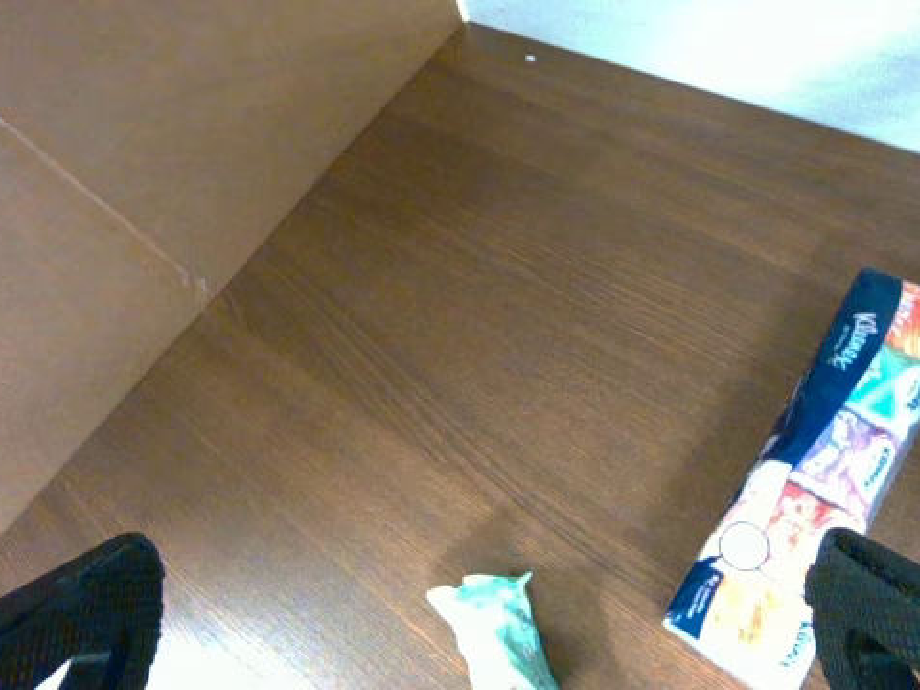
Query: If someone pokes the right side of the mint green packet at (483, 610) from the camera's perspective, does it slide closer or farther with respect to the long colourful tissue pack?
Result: farther
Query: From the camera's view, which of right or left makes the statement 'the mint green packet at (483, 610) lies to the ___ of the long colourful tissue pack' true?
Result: left
